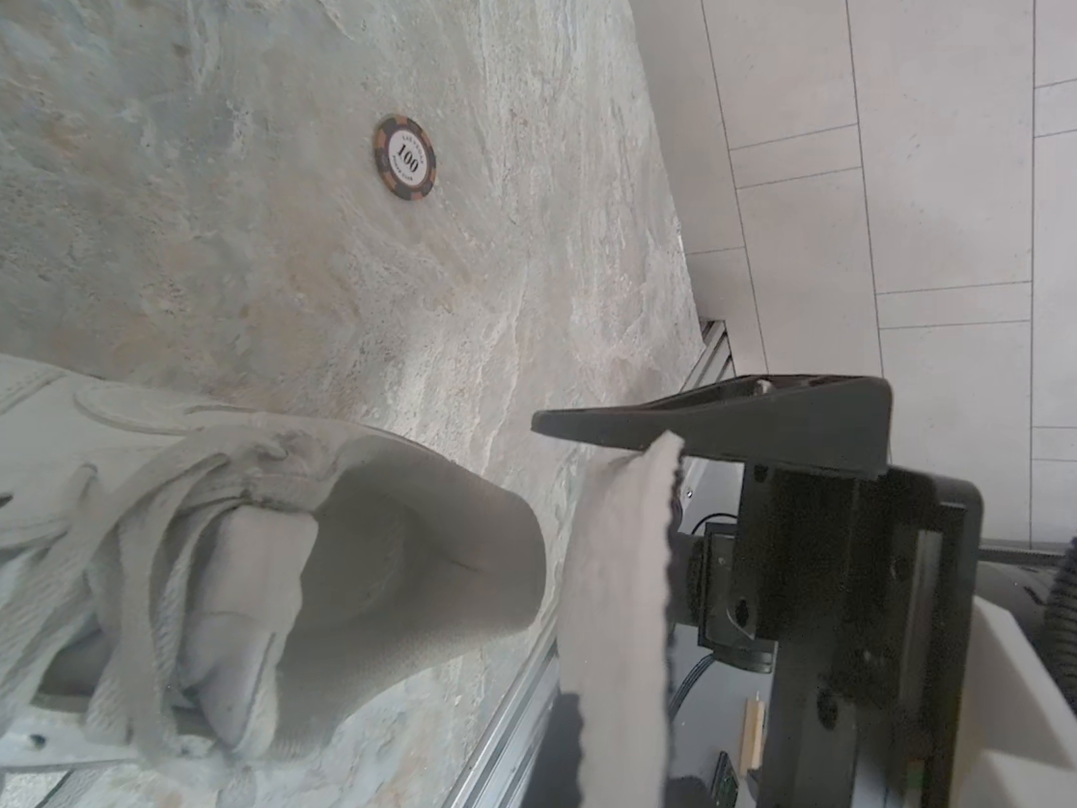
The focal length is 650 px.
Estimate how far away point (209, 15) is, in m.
0.25
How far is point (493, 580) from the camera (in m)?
0.23
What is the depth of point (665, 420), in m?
0.14
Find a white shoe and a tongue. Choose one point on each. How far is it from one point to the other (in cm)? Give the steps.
White shoe: pixel (28, 567), depth ≈ 12.8 cm
Tongue: pixel (247, 607), depth ≈ 12.9 cm
Offset across the image ≈ 4.4 cm
Depth offset = 12.9 - 12.8 = 0.1 cm
Distance = √(offset across the image² + depth offset²) = √(4.4² + 0.1²) = 4.4 cm
